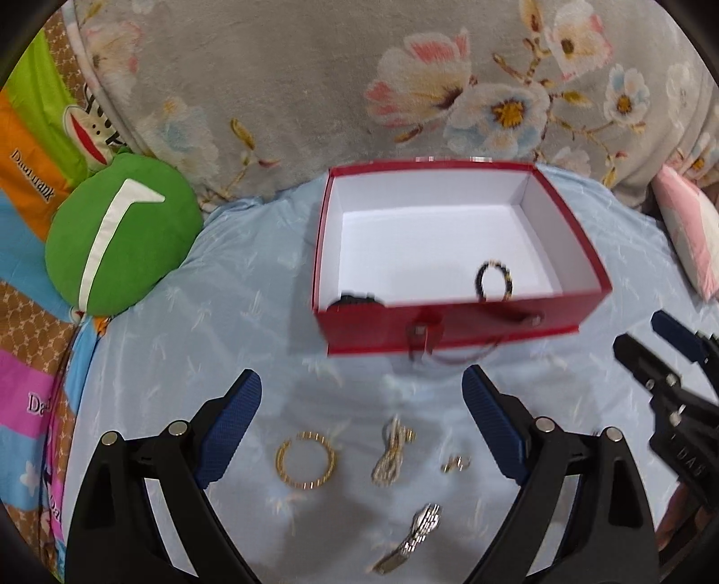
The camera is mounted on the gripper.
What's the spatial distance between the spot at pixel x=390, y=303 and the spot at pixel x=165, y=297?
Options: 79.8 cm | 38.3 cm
38.3 cm
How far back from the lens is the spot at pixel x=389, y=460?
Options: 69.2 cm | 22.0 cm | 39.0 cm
22.0 cm
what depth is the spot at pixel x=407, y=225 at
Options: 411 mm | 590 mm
411 mm
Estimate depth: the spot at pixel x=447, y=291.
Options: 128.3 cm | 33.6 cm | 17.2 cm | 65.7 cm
33.6 cm
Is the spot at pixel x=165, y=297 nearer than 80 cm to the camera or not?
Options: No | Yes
Yes
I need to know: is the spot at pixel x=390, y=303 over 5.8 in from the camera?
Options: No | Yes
Yes
